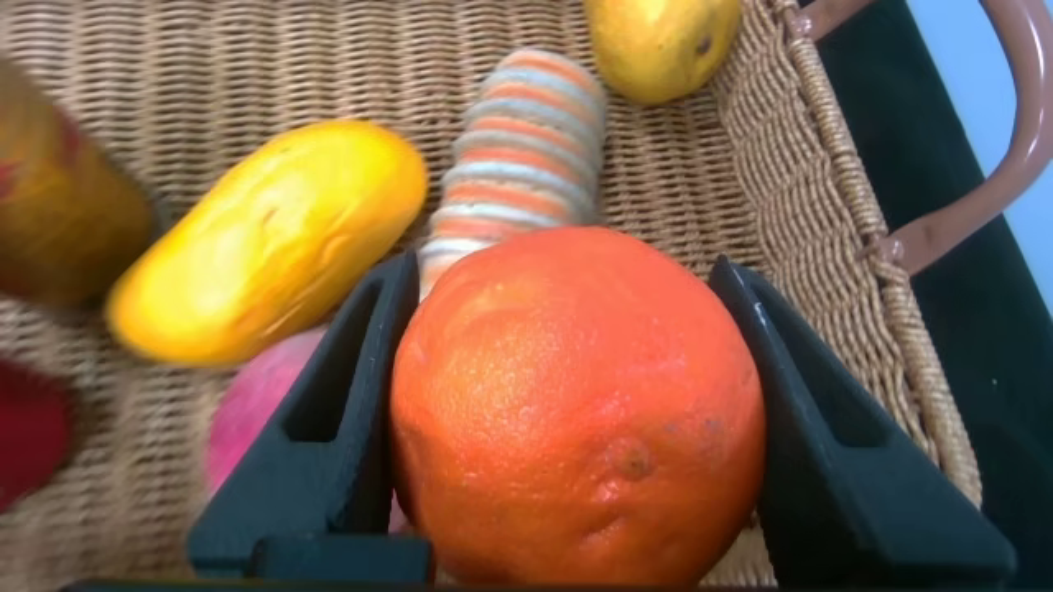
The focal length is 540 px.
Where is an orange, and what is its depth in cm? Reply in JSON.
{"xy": [579, 405], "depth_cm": 7.5}
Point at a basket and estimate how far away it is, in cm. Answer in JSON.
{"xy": [185, 76], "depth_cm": 24.8}
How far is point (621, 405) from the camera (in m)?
0.076
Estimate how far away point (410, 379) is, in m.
0.087
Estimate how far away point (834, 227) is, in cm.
21.7
